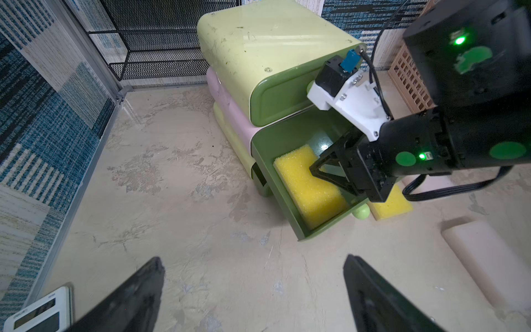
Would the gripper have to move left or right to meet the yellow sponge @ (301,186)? right
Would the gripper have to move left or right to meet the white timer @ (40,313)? left
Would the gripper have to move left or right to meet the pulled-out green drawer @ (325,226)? right
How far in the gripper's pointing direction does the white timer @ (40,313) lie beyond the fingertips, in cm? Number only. 8.4
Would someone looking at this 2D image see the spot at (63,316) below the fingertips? yes
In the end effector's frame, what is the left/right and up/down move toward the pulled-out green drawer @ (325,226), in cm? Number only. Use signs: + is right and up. [8.6, -8.5]
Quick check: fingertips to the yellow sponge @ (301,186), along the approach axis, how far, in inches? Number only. 6.9
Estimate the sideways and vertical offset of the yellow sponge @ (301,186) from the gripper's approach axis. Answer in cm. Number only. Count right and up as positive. [6.8, -7.3]
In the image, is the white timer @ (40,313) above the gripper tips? no
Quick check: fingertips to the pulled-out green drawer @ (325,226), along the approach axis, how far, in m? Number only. 0.111
